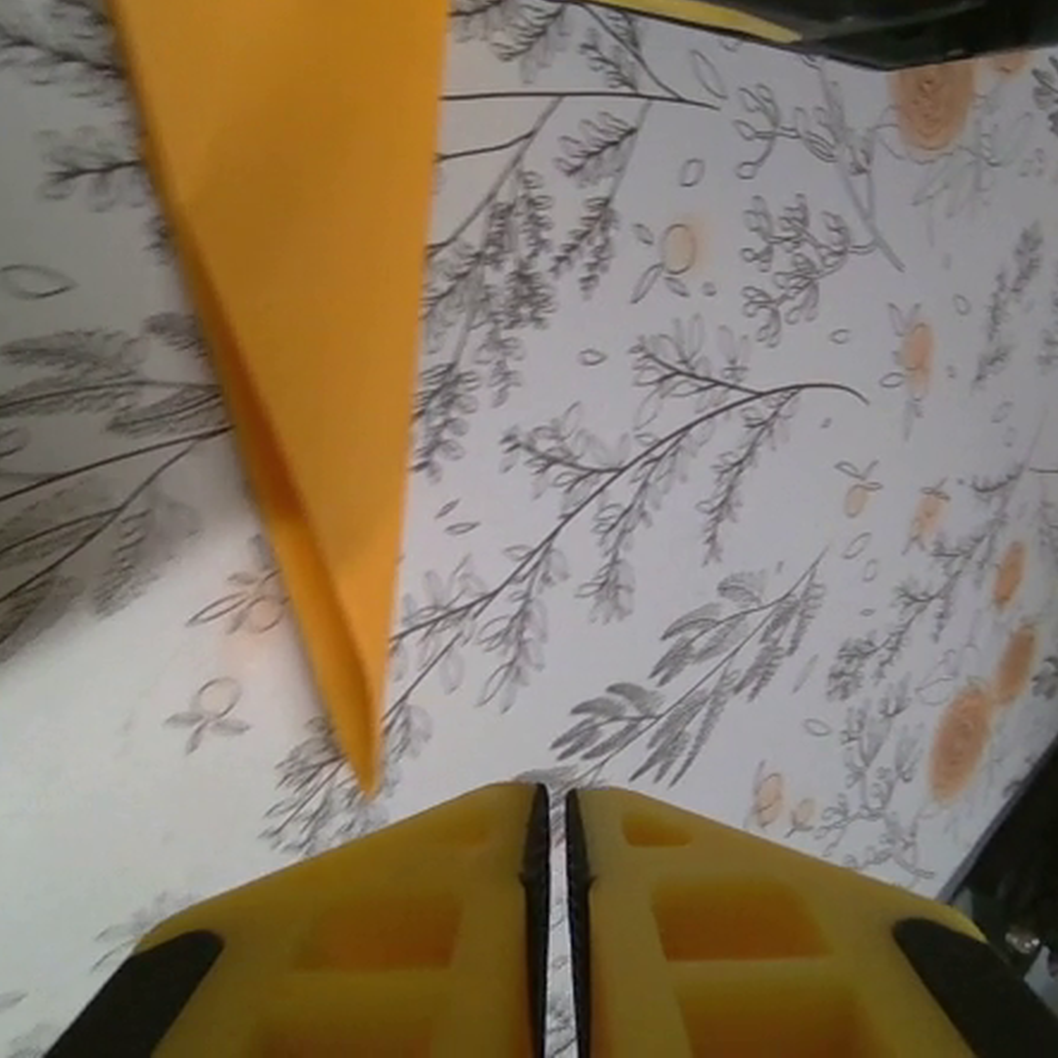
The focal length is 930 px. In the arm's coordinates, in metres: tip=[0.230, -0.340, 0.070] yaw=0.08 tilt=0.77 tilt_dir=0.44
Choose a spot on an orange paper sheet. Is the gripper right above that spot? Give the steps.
Orange paper sheet: pixel (280, 41)
Going straight down, the gripper lands at: (302, 672)
Gap right in the image ≈ 0.001 m
Gap up in the image ≈ 0.084 m
Image right, in the arm's axes = (cos(yaw), sin(yaw)) = (cos(0.08), sin(0.08)) = (0.997, 0.080)
Image up, in the arm's axes = (-sin(yaw), cos(yaw)) = (-0.080, 0.997)
Move = gap right * image right + gap up * image up = 0.001 * (0.997, 0.080) + 0.084 * (-0.080, 0.997) = (-0.006, 0.084) m
Goal = tip + move = (0.230, -0.340) + (-0.006, 0.084) = (0.224, -0.256) m
Distance to move = sqrt((-0.006)^2 + 0.084^2) = 0.084 m
Lined up (within 0.02 m)? 0.084 >= 0.02, so no
